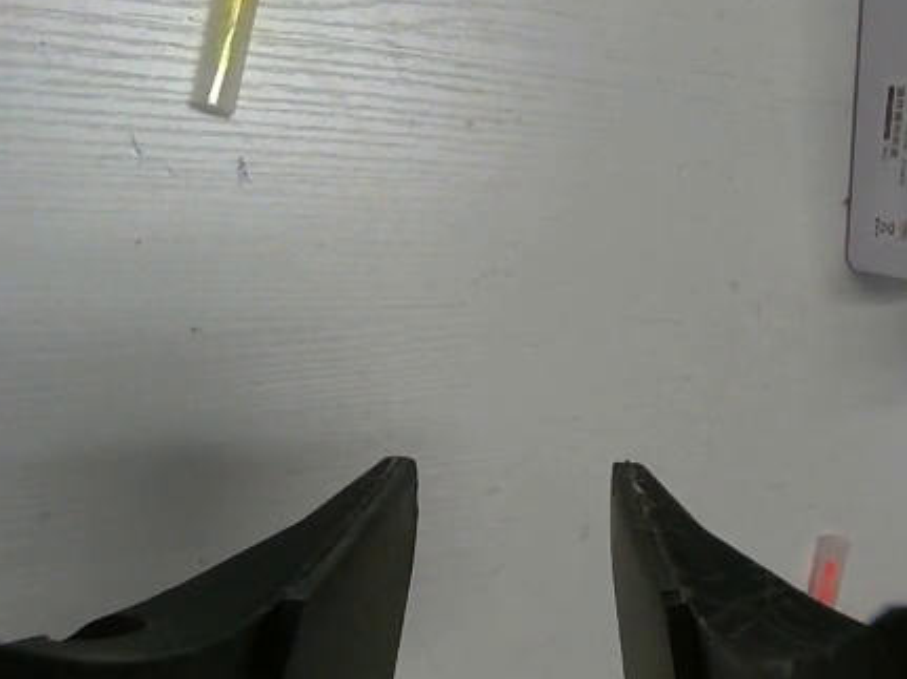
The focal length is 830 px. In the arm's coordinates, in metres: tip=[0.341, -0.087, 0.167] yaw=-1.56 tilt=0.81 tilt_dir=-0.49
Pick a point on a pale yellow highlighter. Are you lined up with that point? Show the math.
Pale yellow highlighter: at (234, 15)
Going straight down, the gripper lands at: (326, 358)
Gap right in the picture ~ -0.024 m
Gap up in the picture ~ 0.108 m
Picture right, in the arm's axes = (cos(yaw), sin(yaw)) = (cos(-1.56), sin(-1.56)) = (0.011, -1.000)
Picture up, in the arm's axes = (-sin(yaw), cos(yaw)) = (1.000, 0.011)
Move = gap right * picture right + gap up * picture up = -0.024 * (0.011, -1.000) + 0.108 * (1.000, 0.011) = (0.108, 0.025) m
Goal = tip + move = (0.341, -0.087) + (0.108, 0.025) = (0.449, -0.062) m
Distance to move = sqrt(0.108**2 + 0.025**2) = 0.111 m
Lined up (within 0.02 m)? 0.111 >= 0.02, so no
